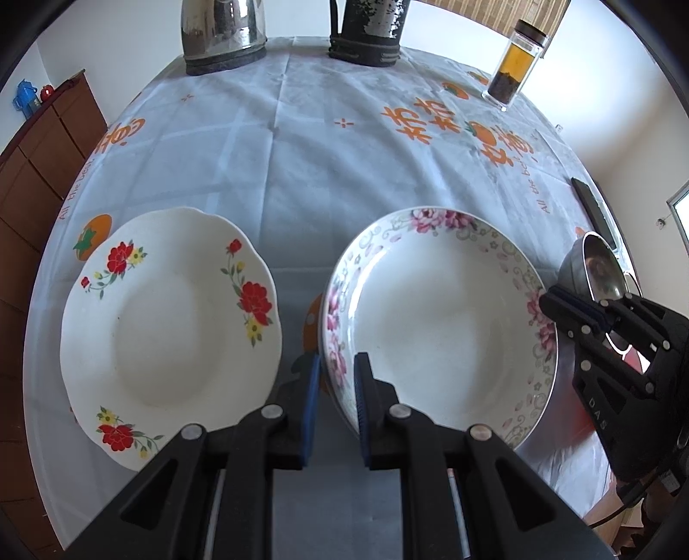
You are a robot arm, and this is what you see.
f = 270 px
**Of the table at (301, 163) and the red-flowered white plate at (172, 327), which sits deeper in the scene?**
As for the table at (301, 163) and the red-flowered white plate at (172, 327), the farther away is the table.

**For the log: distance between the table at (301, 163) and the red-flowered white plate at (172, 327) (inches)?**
The estimated distance from the red-flowered white plate at (172, 327) to the table at (301, 163) is 6.9 inches.

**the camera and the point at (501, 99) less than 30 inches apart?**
Yes

